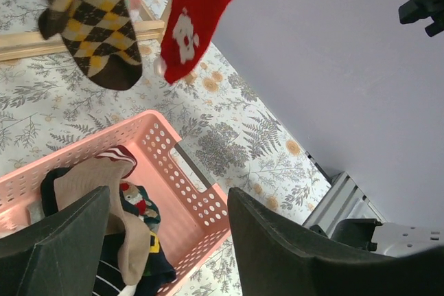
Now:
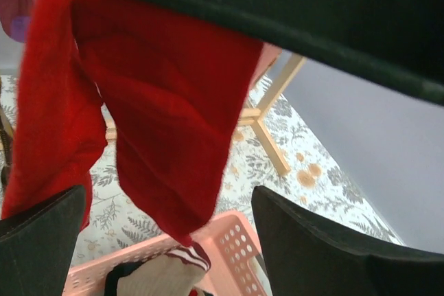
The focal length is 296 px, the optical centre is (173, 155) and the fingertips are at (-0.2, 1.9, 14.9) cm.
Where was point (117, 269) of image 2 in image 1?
[50, 175]
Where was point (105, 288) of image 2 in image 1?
[41, 195]
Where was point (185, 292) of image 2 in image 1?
[118, 177]
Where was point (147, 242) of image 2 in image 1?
[75, 144]
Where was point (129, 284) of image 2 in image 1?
[65, 181]
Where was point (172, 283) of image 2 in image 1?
[105, 171]
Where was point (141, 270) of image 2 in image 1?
[74, 170]
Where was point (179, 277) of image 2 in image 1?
[110, 167]
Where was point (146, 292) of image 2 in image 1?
[83, 183]
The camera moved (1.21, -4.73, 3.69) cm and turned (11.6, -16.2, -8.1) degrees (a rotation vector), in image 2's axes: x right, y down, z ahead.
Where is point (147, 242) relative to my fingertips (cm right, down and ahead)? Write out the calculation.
In image 1: (75, 144)
Lens distortion: small
Corrected for the turn = (75, 144) rotated by (-11.6, 16.2, 8.1) degrees = (160, 196)
Shift in y = 196 - 242 = -46 px
Pixels from centre = 196 - 155 = 41 px
Depth = (focal length · move down - pixels from centre · move ahead) / shift = (296 · (-4.73) - 41 · 3.69) / (-46) = (-1400.08 - 151.29) / (-46) = -1551.37 / (-46) = 33.7 cm
Right of the camera = (x - centre x) · depth / focal length = (147 - 173) · 33.7 / 296 = -3.0 cm
Down from the camera = (y - centre y) · depth / focal length = (242 - 155) · 33.7 / 296 = 9.9 cm
From the fingertips = (right, down, depth) - fingertips = (-3.0, 9.9, 33.7) - (-0.2, 1.9, 14.9) = (-2.8, 8.0, 18.8) cm
If I closed now, would that point be between the fingertips? no
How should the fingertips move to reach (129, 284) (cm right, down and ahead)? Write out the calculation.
In image 1: (65, 181)
Lens distortion: small
Corrected for the turn = (65, 181) rotated by (-11.6, 16.2, 8.1) degrees = (144, 230)
Shift in y = 230 - 284 = -54 px
Pixels from centre = 230 - 155 = 75 px
Depth = (focal length · move down - pixels from centre · move ahead) / shift = (296 · (-4.73) - 75 · 3.69) / (-54) = (-1400.08 - 276.75) / (-54) = -1676.83 / (-54) = 31.1 cm
Right of the camera ≈ -4.7 cm
Down from the camera ≈ 13.7 cm
From the fingertips = (right, down, depth) - fingertips = (-4.7, 13.7, 31.1) - (-0.2, 1.9, 14.9) = (-4.5, 11.8, 16.2) cm
If I closed now, would that point be between the fingertips? no
